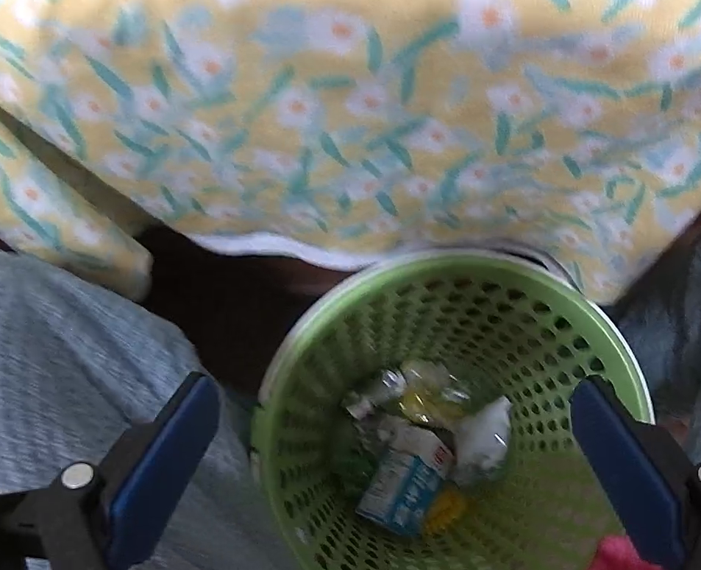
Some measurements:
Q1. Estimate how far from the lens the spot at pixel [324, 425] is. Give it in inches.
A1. 16.5 inches

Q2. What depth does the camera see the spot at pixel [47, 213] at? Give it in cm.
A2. 18.1 centimeters

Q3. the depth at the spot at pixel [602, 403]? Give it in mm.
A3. 94 millimeters

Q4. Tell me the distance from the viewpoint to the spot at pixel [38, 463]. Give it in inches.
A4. 3.9 inches

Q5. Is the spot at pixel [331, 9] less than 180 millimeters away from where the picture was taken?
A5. yes

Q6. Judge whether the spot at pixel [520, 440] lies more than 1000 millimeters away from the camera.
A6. no

